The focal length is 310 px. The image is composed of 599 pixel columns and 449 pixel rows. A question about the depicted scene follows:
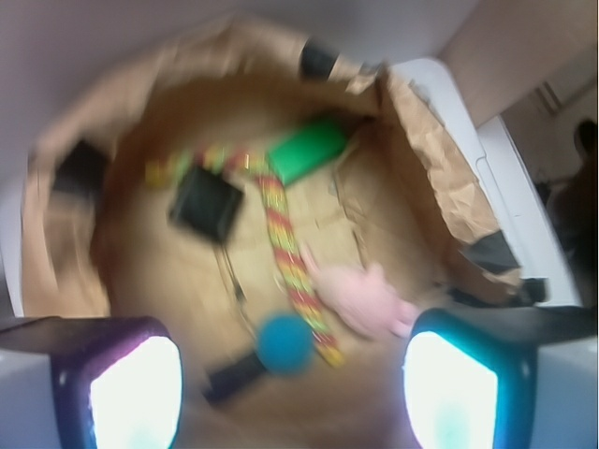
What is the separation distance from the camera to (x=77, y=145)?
15.1 centimetres

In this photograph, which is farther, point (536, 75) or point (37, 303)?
point (536, 75)

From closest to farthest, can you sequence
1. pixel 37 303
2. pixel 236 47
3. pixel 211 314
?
1. pixel 37 303
2. pixel 236 47
3. pixel 211 314

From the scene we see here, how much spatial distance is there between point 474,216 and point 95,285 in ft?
0.614

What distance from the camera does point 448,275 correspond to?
0.227 metres

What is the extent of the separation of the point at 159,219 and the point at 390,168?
0.632 ft

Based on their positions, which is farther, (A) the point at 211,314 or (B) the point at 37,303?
(A) the point at 211,314

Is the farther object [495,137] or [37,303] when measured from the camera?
[495,137]

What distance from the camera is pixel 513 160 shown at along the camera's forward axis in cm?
27.0

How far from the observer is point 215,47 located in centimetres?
16.9

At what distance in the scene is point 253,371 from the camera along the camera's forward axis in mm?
210

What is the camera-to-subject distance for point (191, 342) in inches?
8.96

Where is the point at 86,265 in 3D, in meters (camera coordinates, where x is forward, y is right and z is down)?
(0.151, -0.100, 0.018)

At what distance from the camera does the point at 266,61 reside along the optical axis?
16.8 cm

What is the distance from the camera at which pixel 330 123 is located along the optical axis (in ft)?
0.823

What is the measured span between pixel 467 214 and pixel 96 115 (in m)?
0.195

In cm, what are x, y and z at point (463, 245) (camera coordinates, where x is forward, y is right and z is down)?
(15.1, 8.9, 0.8)

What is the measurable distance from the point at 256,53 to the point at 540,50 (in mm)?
183

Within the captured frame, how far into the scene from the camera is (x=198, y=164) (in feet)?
0.730

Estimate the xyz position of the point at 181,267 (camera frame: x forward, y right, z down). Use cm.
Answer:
(23.8, -8.0, 3.0)

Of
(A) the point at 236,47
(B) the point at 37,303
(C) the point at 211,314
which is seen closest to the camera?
(B) the point at 37,303

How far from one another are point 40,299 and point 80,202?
0.050 metres

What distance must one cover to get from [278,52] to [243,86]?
0.052m
